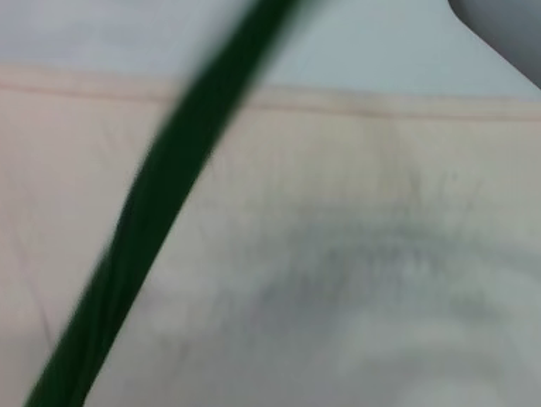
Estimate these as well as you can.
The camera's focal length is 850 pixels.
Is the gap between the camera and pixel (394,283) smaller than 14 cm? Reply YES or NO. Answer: NO
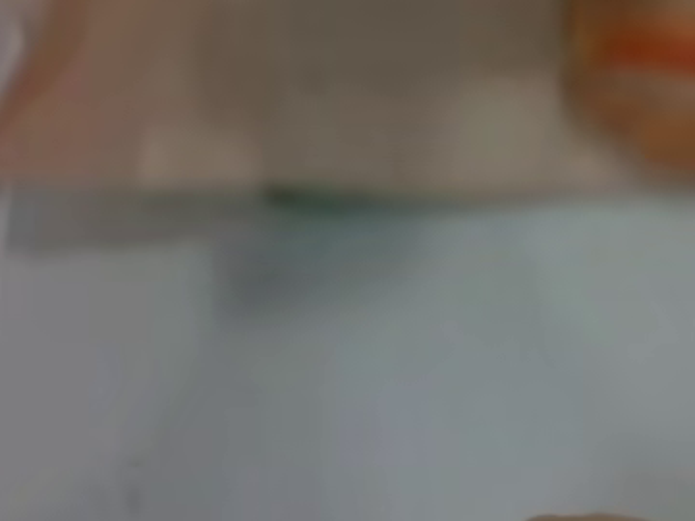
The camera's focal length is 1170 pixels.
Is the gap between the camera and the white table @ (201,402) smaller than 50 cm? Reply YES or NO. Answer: YES
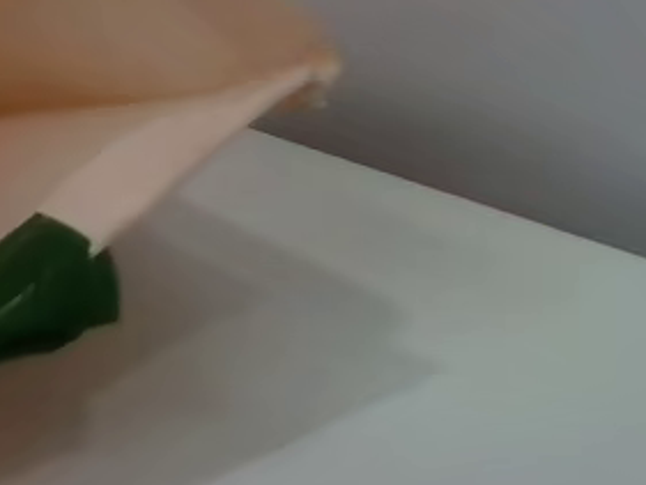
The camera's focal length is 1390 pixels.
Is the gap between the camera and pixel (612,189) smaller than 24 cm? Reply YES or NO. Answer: NO
